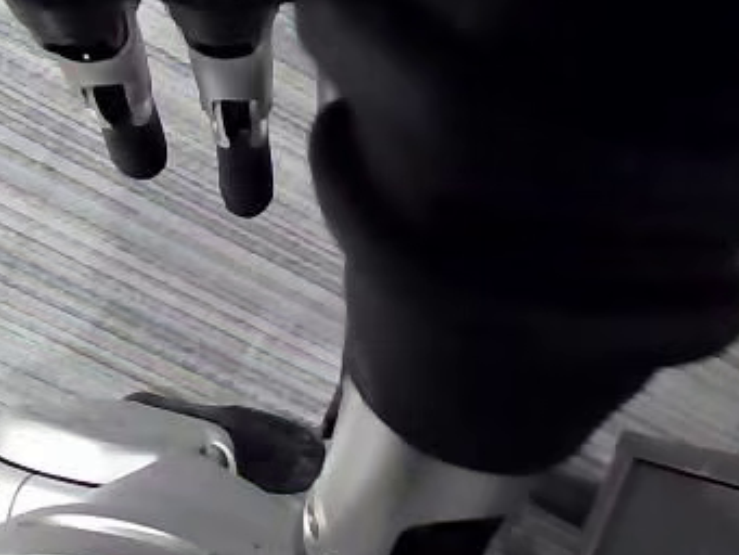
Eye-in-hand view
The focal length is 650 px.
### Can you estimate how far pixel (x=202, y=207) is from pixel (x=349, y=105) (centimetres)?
~54.9 centimetres

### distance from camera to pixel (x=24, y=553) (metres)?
Depth: 0.117 metres.

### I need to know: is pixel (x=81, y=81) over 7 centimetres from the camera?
yes

